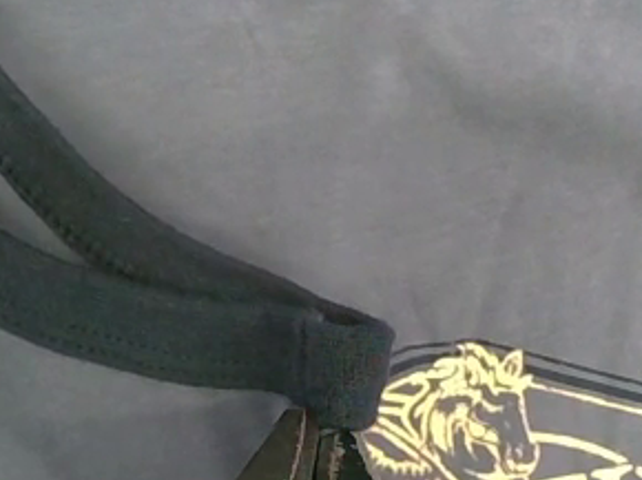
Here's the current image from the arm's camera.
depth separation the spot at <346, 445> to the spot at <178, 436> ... 41 mm
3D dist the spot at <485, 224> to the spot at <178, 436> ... 77 mm
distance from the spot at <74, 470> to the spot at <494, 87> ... 115 mm
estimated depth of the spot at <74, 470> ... 161 mm
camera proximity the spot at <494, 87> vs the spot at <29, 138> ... The spot at <29, 138>
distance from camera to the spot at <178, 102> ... 170 mm
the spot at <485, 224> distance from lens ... 184 mm
